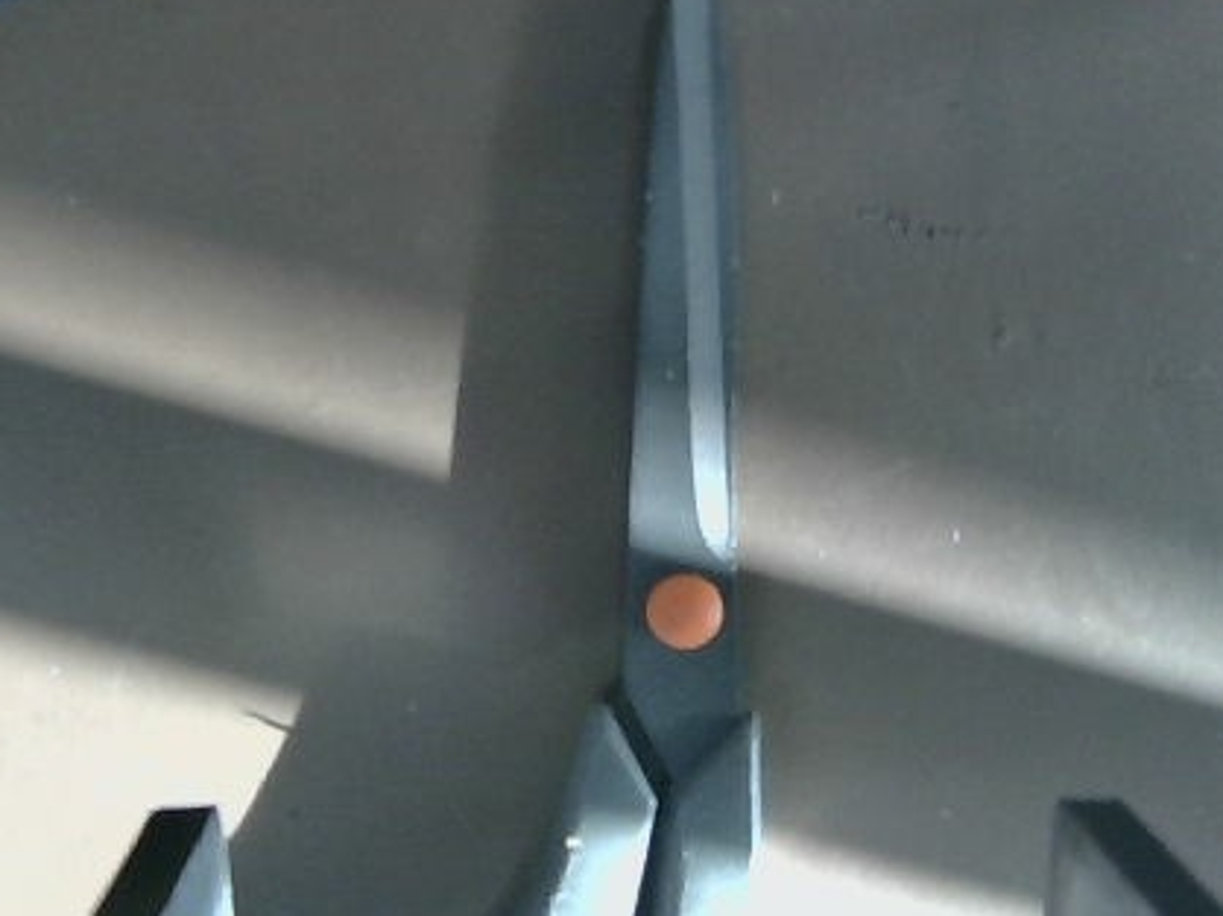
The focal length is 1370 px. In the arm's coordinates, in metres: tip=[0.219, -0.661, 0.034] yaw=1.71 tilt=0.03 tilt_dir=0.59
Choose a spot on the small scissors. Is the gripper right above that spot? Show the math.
Small scissors: pixel (680, 677)
Where the gripper would land: (627, 755)
Error right in the picture ≈ 0.007 m
Error up in the picture ≈ 0.009 m
Picture right, in the arm's axes = (cos(yaw), sin(yaw)) = (cos(1.71), sin(1.71)) = (-0.139, 0.990)
Picture up, in the arm's axes = (-sin(yaw), cos(yaw)) = (-0.990, -0.139)
Move = error right * picture right + error up * picture up = 0.007 * (-0.139, 0.990) + 0.009 * (-0.990, -0.139) = (-0.010, 0.006) m
Goal = tip + move = (0.219, -0.661) + (-0.010, 0.006) = (0.209, -0.655) m
Length of the move = sqrt((-0.010)^2 + 0.006^2) = 0.012 m
Lined up (within 0.02 m)? 0.012 < 0.02, so yes
